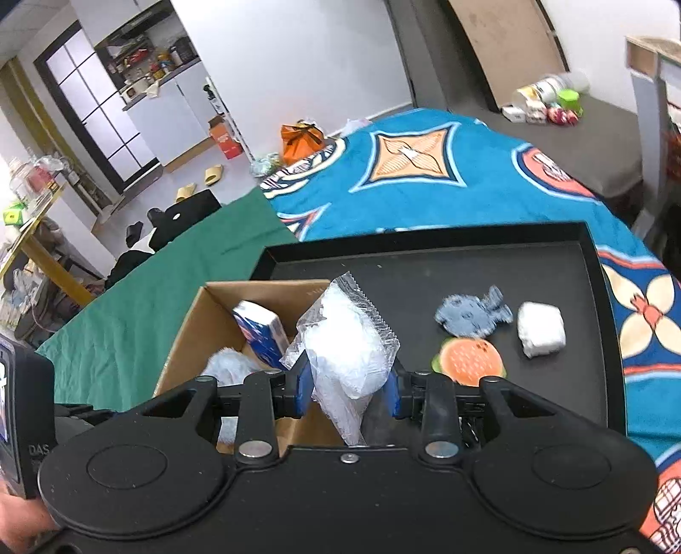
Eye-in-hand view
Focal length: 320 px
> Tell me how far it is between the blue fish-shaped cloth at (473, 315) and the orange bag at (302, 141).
124.7 cm
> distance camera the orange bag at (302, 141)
129.2 cm
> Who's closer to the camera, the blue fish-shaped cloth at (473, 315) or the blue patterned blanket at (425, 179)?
the blue fish-shaped cloth
